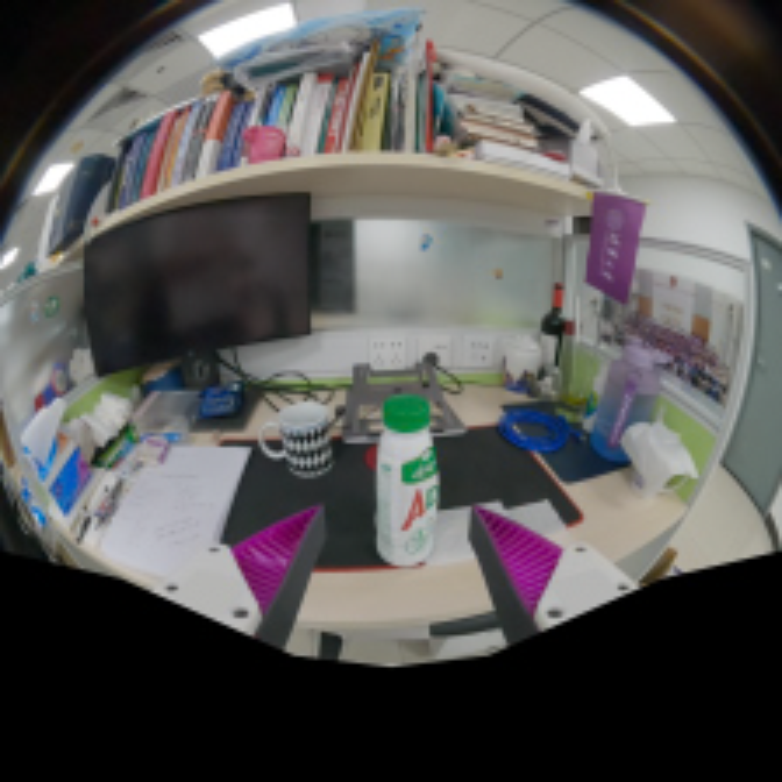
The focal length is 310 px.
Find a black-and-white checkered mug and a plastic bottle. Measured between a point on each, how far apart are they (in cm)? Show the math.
Black-and-white checkered mug: at (301, 427), depth ≈ 42.0 cm
Plastic bottle: at (410, 480), depth ≈ 26.8 cm
Difference across the image ≈ 14.8 cm
Depth difference = 42.0 − 26.8 = 15.2 cm
Straight-line distance = √(difference across the image² + depth difference²) = √(14.8² + 15.2²) = 21.2 cm
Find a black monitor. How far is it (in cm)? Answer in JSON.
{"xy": [214, 274], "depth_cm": 51.9}
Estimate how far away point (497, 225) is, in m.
0.66
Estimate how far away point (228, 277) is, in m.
0.54
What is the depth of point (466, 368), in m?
0.80
